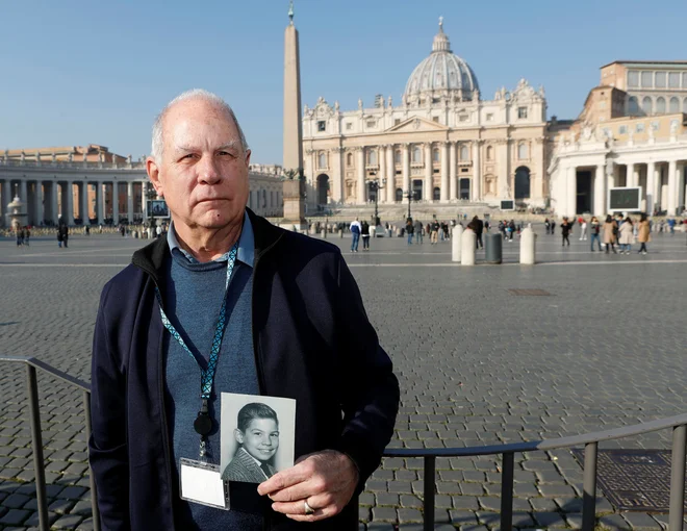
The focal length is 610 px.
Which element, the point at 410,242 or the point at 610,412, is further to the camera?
the point at 410,242

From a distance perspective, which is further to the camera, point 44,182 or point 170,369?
point 44,182

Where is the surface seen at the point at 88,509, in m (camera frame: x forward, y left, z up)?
(3.29, 1.37, -1.32)

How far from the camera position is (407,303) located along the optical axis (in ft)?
32.5

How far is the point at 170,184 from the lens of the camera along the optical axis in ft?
5.45

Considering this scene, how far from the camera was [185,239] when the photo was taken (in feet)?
5.57

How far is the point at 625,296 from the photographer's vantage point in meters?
10.5

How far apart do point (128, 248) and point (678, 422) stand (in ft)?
93.3

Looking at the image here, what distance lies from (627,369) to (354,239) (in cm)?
1818

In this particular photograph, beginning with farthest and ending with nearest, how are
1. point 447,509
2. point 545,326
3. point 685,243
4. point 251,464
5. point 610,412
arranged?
point 685,243 > point 545,326 > point 610,412 > point 447,509 > point 251,464

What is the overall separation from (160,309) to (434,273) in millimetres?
13457

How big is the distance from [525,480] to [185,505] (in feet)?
8.08

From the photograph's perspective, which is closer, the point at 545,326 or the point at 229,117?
the point at 229,117

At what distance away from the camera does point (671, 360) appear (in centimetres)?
609

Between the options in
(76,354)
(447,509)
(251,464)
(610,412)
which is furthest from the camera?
(76,354)

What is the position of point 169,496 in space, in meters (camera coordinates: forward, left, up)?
(1.55, 0.44, -0.59)

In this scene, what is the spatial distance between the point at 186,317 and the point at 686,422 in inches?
54.4

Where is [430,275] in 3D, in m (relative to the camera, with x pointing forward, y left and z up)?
(14.32, -2.04, -0.23)

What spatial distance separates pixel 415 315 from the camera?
28.8 feet

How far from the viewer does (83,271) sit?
16.2 m

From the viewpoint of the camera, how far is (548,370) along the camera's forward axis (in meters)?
5.77

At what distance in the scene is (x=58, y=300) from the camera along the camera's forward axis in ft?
35.2

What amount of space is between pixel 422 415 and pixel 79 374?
3.31 metres
